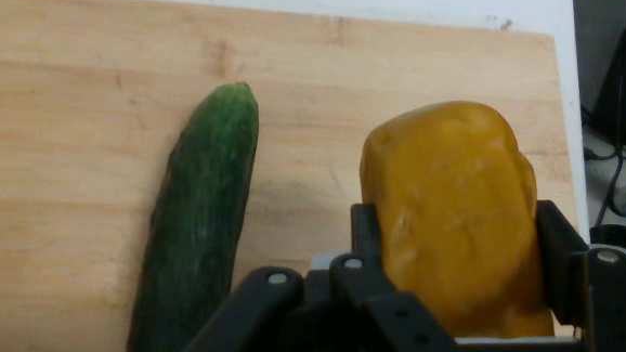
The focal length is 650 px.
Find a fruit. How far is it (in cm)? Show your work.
Location: (455, 201)
Opposite edges: (381, 232), (536, 214)
Span in the image = √((536 - 381)² + (232 - 214)²) = 156 px
Real span ≈ 4.4 cm
Distance from the camera = focal length · real span / span in the image = 650 · 4.4 / 156 = 18.3 cm
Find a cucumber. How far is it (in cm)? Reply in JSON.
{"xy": [199, 217], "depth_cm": 27.9}
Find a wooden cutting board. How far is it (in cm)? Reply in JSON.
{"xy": [99, 76], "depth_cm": 33.9}
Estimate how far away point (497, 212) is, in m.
0.178
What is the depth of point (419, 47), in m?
0.374
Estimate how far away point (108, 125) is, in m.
0.328
